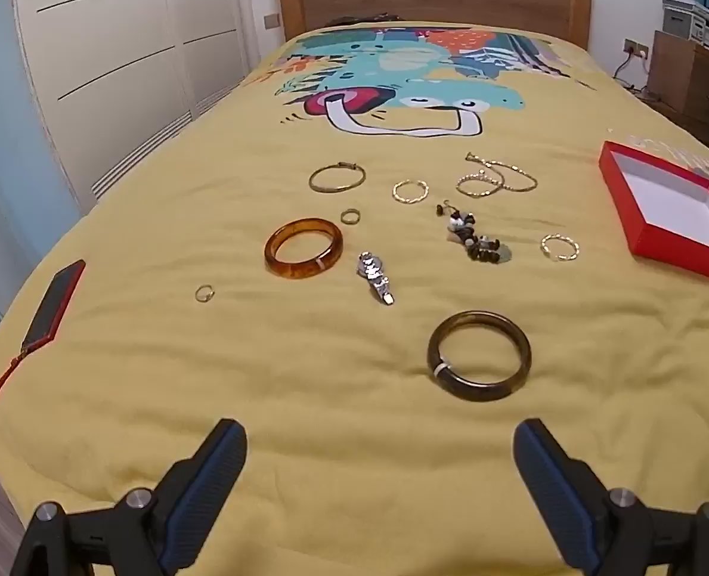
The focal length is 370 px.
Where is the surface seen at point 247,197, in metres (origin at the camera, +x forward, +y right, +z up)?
(0.440, -0.135, 0.115)

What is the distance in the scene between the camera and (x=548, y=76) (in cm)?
89.2

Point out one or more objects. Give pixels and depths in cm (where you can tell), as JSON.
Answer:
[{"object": "silver hair clip", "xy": [376, 276], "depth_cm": 31.1}, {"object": "dark bead string", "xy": [473, 235]}, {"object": "dark brown bangle", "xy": [479, 355]}, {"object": "yellow bedspread", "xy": [362, 514], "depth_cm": 17.8}, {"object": "amber bangle", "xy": [303, 248]}]

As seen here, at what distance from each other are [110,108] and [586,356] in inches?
50.49

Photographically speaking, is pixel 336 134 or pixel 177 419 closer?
pixel 177 419

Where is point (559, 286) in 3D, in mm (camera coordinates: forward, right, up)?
(278, 173, 4)

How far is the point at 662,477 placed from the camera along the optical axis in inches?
5.75

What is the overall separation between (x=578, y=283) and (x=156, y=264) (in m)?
0.433

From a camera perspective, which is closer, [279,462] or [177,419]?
[279,462]

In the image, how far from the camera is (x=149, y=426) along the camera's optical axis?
23.1 centimetres

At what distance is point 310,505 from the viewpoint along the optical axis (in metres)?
0.185

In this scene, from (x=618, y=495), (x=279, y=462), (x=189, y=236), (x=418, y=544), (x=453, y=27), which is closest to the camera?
(x=618, y=495)

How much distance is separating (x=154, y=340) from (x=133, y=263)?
15.7 centimetres

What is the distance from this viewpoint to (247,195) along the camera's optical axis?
44.2 centimetres

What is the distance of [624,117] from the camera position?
63.8cm

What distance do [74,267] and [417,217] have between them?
1.612ft

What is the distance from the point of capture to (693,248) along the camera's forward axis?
0.816ft

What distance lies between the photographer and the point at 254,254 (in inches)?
13.94
